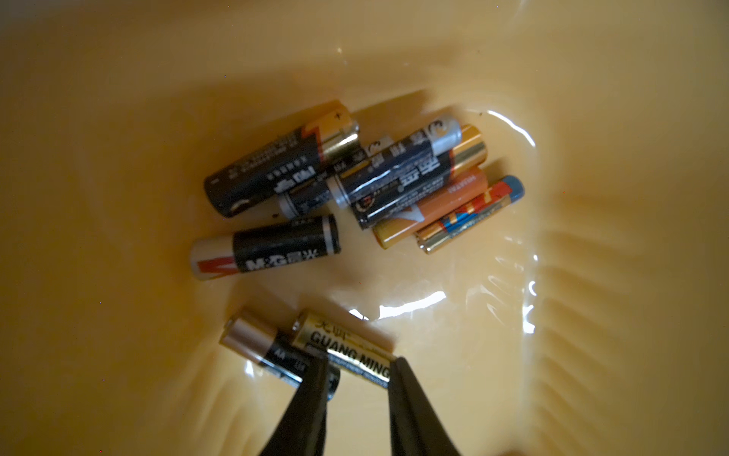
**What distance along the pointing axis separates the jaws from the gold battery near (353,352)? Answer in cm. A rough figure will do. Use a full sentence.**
For the fingertips to be even with the gold battery near (353,352), the arm must advance 1 centimetre.

